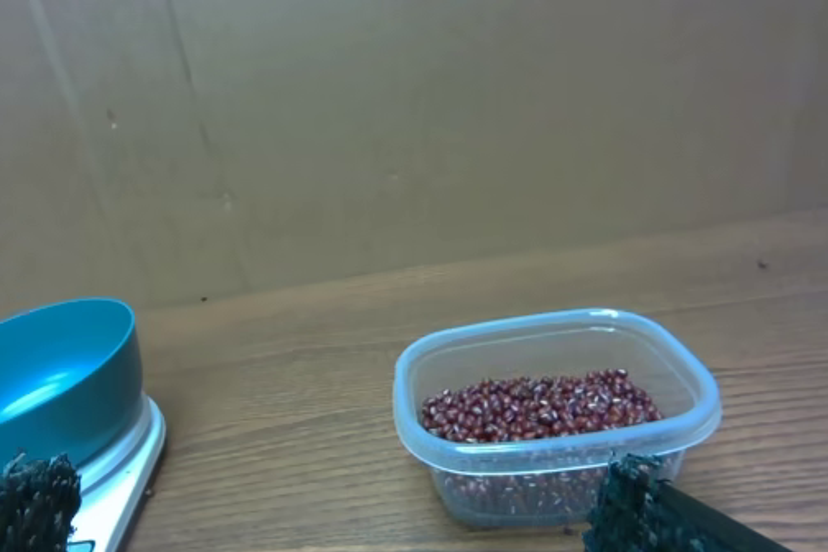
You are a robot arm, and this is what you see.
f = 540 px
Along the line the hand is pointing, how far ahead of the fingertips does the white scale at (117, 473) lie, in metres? 0.201 meters
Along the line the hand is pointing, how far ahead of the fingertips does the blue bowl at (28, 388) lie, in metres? 0.284 meters
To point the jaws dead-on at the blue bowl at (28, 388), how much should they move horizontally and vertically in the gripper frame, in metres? 0.254 meters to the left and 0.177 meters down
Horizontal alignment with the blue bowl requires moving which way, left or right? left
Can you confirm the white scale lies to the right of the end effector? no
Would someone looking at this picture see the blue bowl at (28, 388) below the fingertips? no
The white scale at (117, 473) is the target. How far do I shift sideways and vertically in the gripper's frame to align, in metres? 0.151 meters to the left and 0.187 meters down
